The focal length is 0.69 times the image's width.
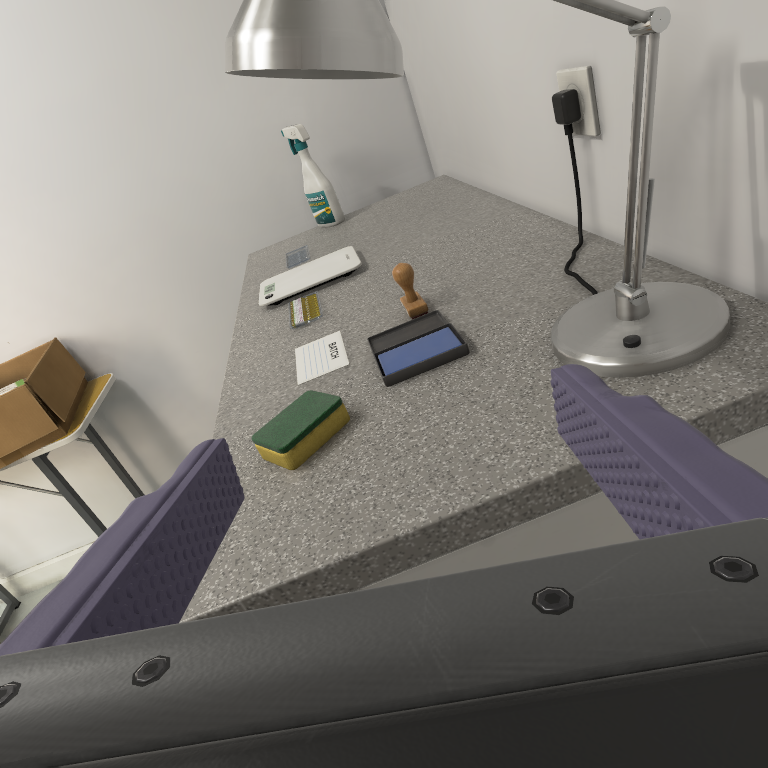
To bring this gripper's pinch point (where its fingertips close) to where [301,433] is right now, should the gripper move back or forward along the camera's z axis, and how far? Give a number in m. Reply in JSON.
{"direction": "forward", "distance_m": 0.387}

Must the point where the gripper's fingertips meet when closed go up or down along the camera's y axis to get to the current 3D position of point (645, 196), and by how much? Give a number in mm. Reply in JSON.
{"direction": "up", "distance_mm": 189}

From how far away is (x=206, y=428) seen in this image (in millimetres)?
1974

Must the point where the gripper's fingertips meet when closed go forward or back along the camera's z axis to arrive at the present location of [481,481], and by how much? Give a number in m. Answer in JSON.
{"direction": "forward", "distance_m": 0.280}

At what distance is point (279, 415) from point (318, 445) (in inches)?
2.55

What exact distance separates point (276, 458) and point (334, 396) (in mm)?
94

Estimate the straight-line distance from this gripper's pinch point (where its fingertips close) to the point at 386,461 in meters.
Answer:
0.354

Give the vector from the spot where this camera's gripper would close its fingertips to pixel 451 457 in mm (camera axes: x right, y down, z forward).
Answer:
(60, 51, 320)

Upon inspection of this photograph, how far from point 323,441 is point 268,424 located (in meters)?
0.068

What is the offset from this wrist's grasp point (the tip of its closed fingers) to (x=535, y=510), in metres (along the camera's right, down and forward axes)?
(0.126, 0.089, 0.274)

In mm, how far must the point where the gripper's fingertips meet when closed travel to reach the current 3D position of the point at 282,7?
321

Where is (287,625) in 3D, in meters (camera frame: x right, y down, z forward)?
(-0.013, 0.031, 0.070)

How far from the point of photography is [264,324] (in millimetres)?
1008

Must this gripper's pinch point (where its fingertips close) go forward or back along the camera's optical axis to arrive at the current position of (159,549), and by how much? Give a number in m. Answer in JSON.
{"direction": "back", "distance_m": 0.054}

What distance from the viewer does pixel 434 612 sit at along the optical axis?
0.067 meters

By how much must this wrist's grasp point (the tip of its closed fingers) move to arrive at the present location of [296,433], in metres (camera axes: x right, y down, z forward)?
(-0.095, 0.035, 0.389)

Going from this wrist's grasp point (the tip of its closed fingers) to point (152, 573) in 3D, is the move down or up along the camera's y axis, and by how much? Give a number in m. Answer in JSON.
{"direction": "down", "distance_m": 0.026}

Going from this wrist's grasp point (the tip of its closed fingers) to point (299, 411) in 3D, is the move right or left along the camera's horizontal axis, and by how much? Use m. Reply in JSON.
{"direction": "left", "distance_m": 0.098}

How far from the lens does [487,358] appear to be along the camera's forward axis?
2.071 ft

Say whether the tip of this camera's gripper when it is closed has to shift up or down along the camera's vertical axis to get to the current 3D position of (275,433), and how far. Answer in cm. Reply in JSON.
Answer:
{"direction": "down", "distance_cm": 3.6}
